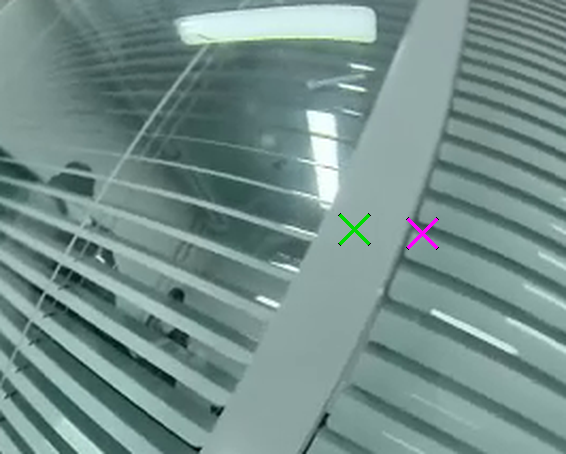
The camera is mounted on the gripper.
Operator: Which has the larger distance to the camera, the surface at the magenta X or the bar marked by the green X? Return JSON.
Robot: {"answer": "surface at the magenta X"}
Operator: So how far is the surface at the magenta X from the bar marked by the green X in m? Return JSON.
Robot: {"answer_m": 0.056}
